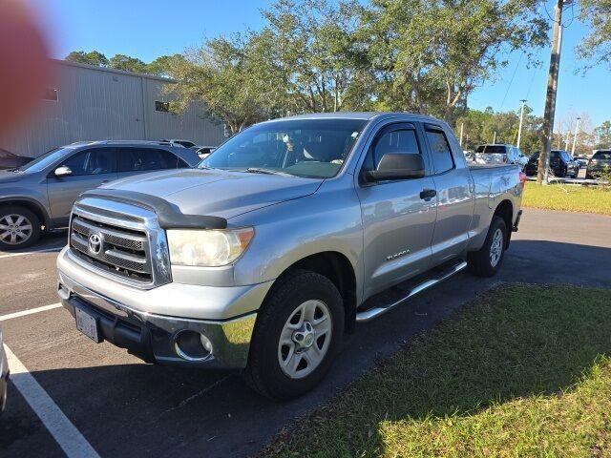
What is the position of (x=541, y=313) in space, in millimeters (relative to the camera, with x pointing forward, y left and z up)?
(4516, -2326, -832)

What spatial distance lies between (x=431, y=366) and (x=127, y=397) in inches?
85.4

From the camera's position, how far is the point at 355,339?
4039 millimetres

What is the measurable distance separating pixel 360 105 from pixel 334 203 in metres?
23.6

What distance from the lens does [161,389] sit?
10.5 feet

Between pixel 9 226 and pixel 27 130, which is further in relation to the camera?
pixel 27 130

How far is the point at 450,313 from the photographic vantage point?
4.64 m

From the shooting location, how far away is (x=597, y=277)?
20.1 ft

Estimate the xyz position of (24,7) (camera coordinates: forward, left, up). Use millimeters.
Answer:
(1872, 1147, 906)

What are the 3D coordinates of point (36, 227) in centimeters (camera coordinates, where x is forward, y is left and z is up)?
(743, 435, 2)

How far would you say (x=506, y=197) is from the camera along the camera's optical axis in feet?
19.5

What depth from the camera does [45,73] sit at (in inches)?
82.5

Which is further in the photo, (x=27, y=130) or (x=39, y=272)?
(x=27, y=130)

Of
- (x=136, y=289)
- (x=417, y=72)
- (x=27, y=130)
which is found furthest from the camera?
(x=27, y=130)

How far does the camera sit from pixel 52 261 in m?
6.53

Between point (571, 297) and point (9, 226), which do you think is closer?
point (571, 297)

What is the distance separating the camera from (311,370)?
3.10 metres

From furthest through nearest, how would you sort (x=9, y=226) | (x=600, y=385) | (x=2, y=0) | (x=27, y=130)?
(x=27, y=130) → (x=9, y=226) → (x=600, y=385) → (x=2, y=0)

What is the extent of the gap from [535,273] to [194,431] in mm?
5177

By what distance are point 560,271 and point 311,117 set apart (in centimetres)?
436

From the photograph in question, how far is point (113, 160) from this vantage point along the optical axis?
8.09 meters

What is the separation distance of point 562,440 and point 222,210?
7.71ft

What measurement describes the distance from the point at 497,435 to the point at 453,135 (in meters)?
3.41
